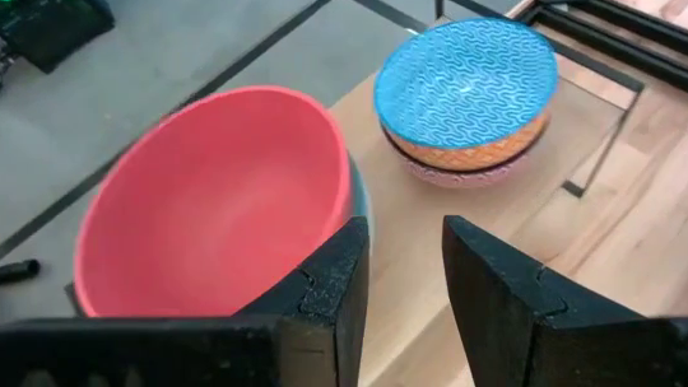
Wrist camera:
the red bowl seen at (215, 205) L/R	Left.
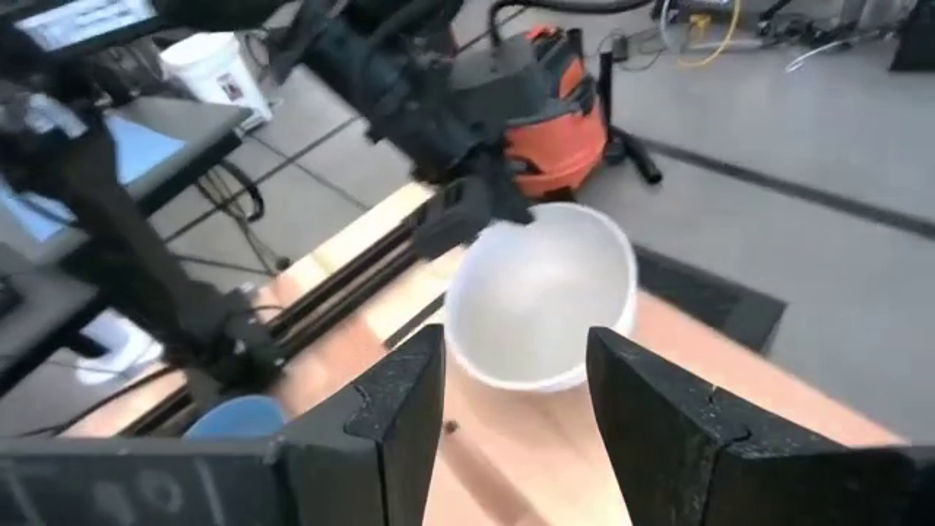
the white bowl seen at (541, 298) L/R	Right.
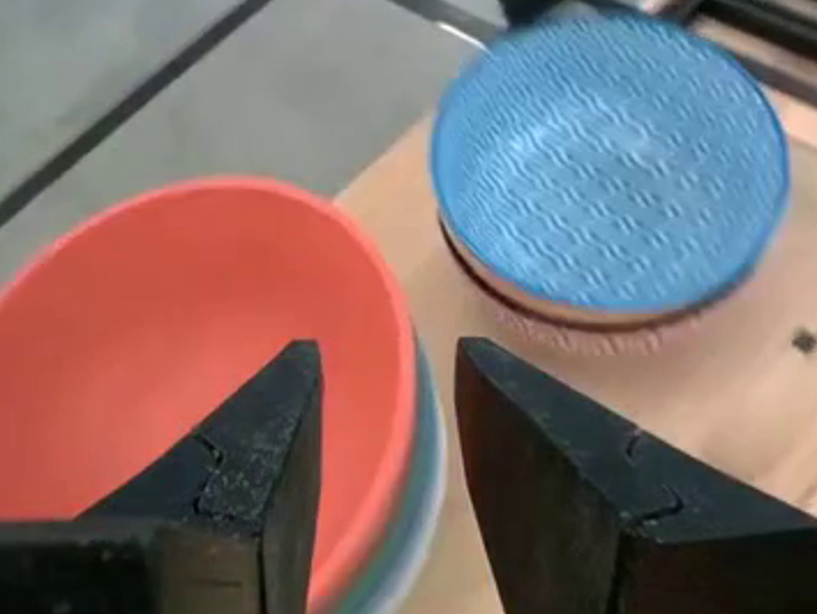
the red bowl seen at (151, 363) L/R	Left.
